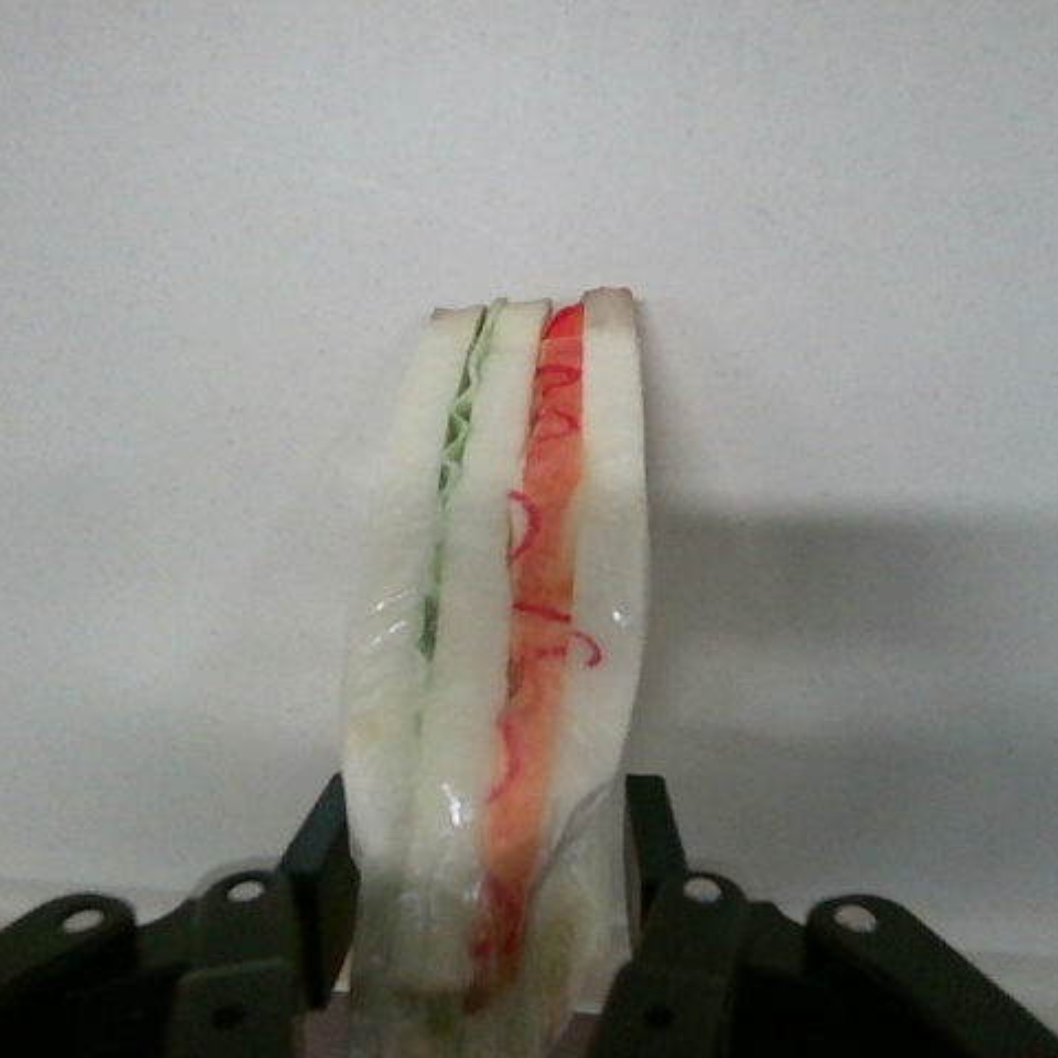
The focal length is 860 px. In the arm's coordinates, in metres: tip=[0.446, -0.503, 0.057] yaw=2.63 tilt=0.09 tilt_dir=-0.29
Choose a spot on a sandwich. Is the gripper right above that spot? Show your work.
Sandwich: pixel (501, 660)
Where the gripper would land: (502, 814)
Gap right in the image: about 0.003 m
Gap up in the image: about 0.035 m
Image right, in the arm's axes = (cos(yaw), sin(yaw)) = (cos(2.63), sin(2.63)) = (-0.872, 0.490)
Image up, in the arm's axes = (-sin(yaw), cos(yaw)) = (-0.490, -0.872)
Move = gap right * image right + gap up * image up = 0.003 * (-0.872, 0.490) + 0.035 * (-0.490, -0.872) = (-0.020, -0.029) m
Goal = tip + move = (0.446, -0.503) + (-0.020, -0.029) = (0.426, -0.532) m
Distance to move = sqrt((-0.020)^2 + (-0.029)^2) = 0.035 m
Lined up (within 0.02 m)? 0.035 >= 0.02, so no
